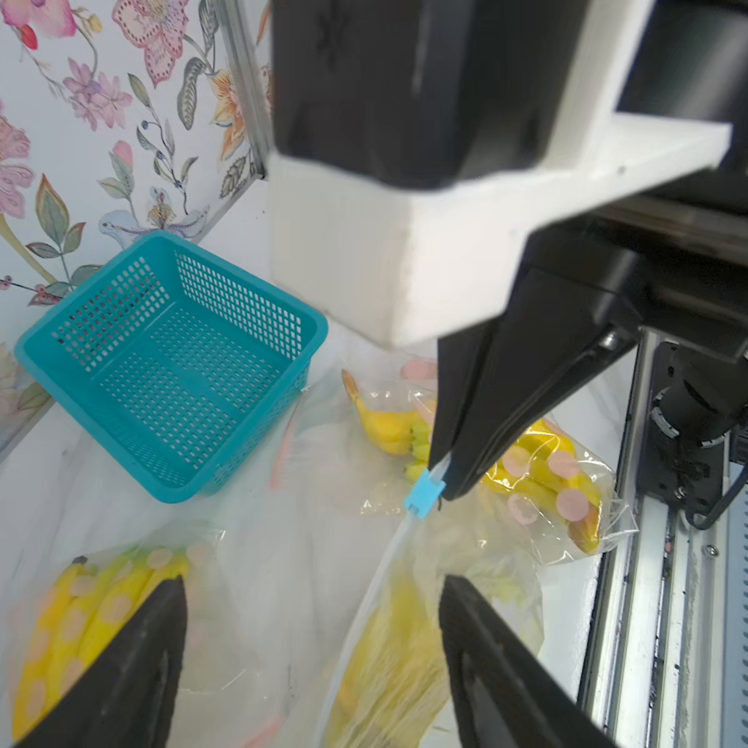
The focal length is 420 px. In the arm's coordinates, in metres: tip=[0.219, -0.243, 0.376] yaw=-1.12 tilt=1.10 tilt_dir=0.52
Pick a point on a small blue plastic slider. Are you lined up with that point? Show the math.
Small blue plastic slider: at (426, 492)
Spot straight below the gripper: (367, 669)
Gap right in the picture ≈ 0.033 m
Gap up in the picture ≈ 0.033 m
Picture right, in the arm's axes = (cos(yaw), sin(yaw)) = (cos(-1.12), sin(-1.12)) = (0.436, -0.900)
Picture up, in the arm's axes = (-sin(yaw), cos(yaw)) = (0.900, 0.436)
Move = gap right · picture right + gap up · picture up = 0.033 · (0.436, -0.900) + 0.033 · (0.900, 0.436) = (0.044, -0.015) m
Goal = tip + move = (0.219, -0.243) + (0.044, -0.015) = (0.263, -0.258) m
Distance to move = √(0.044² + (-0.015)²) = 0.046 m
Lined up (within 0.02 m)? 0.046 ≥ 0.02, so no
